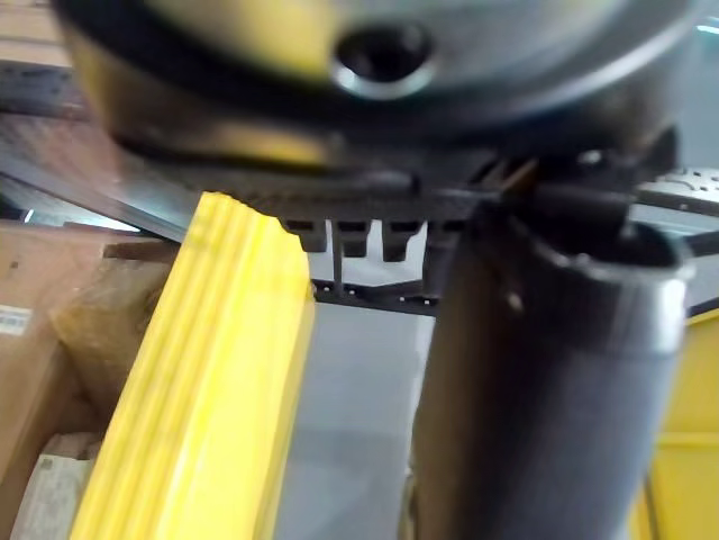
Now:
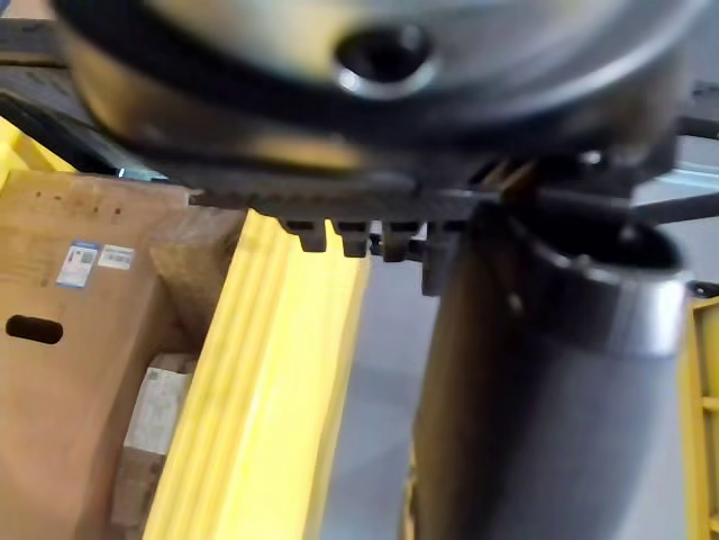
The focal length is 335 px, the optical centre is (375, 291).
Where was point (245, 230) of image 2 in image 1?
[164, 297]
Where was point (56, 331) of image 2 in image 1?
out of view
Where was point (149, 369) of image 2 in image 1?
[42, 457]
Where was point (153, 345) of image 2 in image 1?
[47, 427]
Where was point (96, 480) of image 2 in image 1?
out of view
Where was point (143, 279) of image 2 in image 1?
[39, 346]
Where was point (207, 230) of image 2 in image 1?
[123, 287]
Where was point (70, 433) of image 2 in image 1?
out of view
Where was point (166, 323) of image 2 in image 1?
[66, 397]
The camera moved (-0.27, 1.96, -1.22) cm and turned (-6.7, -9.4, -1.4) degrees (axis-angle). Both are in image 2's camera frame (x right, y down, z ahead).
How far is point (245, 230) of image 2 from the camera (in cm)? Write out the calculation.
Match in image 1: (164, 297)
Lens distortion: small
With the camera's turn undone = (164, 297) rotated by (6.7, 9.4, 1.4) degrees = (234, 255)
Disparity in y = 255 − 230 = 25 px
Pixels from centre = 255 − 291 = -36 px
Depth = (focal length × move down − pixels from centre × move ahead) ÷ disparity = (335 × 1.96 − (-36) × (-1.22)) ÷ 25 = (656.6 − 43.92) ÷ 25 = 612.68 ÷ 25 = 24.5 cm
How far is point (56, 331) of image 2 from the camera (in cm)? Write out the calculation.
Match in image 1: out of view, so can't triangulate
Estimated depth ≈ 44.7 cm
